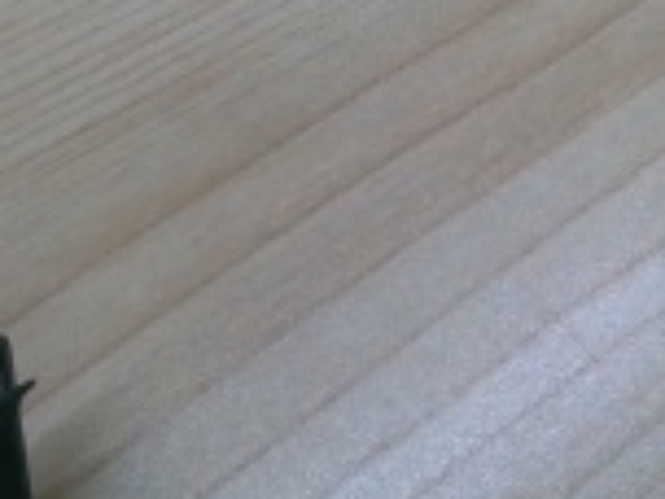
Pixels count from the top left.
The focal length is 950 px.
Guess how far the point at (159, 312) is from the lens. Answer in cm. Return JSON.
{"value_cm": 11}
Can you tell how far the point at (37, 142) is from the camera? Answer in cm. Return JSON.
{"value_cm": 13}
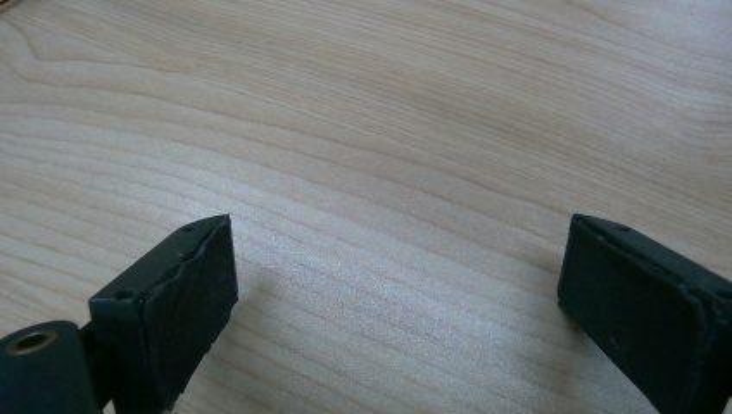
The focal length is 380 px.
Guess how far the point at (347, 299) is from the lens. Answer in cm. Return JSON.
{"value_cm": 10}
Can you tell how far the point at (252, 99) is from the camera? Answer in cm. Return JSON.
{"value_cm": 14}
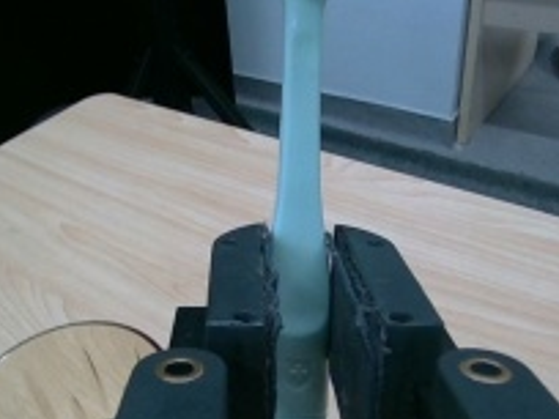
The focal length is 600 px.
Guess how far the point at (398, 354) is from the lens. Answer in cm. Return JSON.
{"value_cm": 8}
Can you tell how far the point at (15, 184) is from the camera? Answer in cm. Return JSON.
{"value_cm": 51}
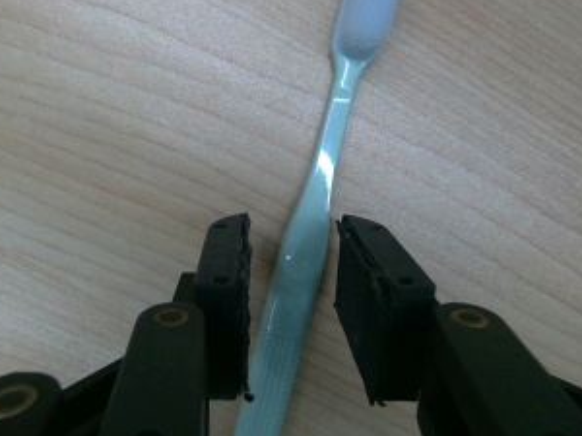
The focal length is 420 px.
Guess how far the point at (565, 345) is from the lens. Answer in cm. Return JSON.
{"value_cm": 13}
Can you tell how far the point at (427, 330) is from the camera? Answer in cm. Return JSON.
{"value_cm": 7}
